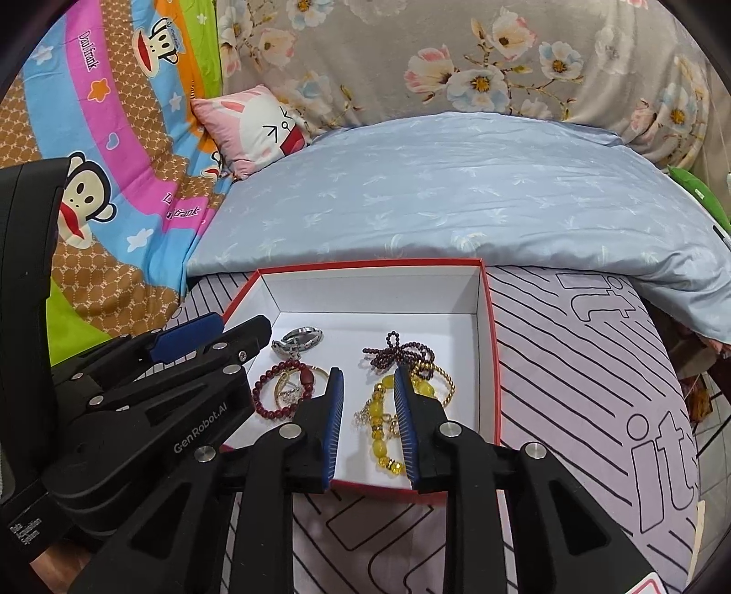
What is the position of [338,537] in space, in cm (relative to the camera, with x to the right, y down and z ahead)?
(-2.0, 15.8, 14.6)

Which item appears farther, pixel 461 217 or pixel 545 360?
pixel 461 217

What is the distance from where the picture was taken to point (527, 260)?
0.924 ft

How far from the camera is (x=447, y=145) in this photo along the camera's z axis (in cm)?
60.5

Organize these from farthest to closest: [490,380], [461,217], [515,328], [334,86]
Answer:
[334,86] → [461,217] → [515,328] → [490,380]

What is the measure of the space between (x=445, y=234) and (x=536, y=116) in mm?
891

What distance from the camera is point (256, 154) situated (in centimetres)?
75.9

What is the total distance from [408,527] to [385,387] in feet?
0.373

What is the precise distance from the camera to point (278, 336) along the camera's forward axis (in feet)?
0.986

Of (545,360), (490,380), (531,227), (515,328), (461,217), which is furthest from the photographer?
(461,217)

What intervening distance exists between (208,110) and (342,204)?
0.680 meters

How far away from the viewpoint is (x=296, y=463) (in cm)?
6.6

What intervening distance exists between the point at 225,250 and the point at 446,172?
40.9 cm

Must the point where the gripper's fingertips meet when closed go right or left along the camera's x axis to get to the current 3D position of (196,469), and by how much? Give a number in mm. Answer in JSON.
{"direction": "left", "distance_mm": 46}

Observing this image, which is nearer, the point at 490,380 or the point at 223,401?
the point at 223,401

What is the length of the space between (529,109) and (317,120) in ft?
2.630

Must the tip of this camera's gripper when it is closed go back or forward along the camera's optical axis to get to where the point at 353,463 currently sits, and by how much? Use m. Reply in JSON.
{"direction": "forward", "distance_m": 0.057}

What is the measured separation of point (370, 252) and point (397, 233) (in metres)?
0.041

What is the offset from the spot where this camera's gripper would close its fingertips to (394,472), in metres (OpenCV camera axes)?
(0.018, 0.080, 0.046)

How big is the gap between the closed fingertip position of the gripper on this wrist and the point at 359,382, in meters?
0.113

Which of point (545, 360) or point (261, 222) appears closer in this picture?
point (545, 360)

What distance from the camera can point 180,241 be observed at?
1.462 ft

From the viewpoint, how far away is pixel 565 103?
61.0cm

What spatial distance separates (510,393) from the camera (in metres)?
0.197

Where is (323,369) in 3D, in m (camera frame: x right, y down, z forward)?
(-0.040, 0.057, 0.251)

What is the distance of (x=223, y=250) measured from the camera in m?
0.416

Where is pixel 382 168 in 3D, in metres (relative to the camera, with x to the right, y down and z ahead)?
(0.032, -0.286, 0.535)
